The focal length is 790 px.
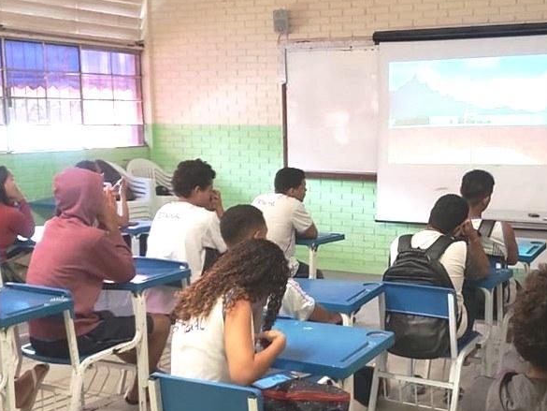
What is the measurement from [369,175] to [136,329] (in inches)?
160

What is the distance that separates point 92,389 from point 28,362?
2.21ft

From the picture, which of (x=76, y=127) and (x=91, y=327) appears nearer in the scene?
(x=91, y=327)

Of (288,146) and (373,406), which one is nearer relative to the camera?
(373,406)

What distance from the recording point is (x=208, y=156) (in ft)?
28.2

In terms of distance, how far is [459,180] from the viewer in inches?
281

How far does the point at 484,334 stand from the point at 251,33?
4.84 m

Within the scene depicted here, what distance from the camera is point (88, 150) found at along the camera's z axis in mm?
8167

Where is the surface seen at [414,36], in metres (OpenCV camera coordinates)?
(1.28, -1.52, 7.14)

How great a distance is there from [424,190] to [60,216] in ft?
13.5

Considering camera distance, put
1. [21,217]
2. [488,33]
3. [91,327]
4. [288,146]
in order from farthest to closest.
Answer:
1. [288,146]
2. [488,33]
3. [21,217]
4. [91,327]

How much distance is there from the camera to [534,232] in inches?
247

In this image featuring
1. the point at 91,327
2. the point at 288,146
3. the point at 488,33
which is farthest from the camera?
the point at 288,146

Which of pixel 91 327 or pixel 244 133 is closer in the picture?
pixel 91 327

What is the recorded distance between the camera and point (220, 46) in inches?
327

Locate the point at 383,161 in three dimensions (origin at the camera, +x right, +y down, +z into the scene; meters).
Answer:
(1.05, -0.42, 7.48)

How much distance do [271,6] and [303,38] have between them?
49 cm

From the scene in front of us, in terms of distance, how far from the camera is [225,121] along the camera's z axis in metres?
8.41

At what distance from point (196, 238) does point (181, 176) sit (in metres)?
0.39

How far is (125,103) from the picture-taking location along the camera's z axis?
28.7ft

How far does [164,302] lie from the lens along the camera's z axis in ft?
14.6

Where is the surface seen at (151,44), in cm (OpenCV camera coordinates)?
(-133, -175, 877)

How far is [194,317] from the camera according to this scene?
252 cm
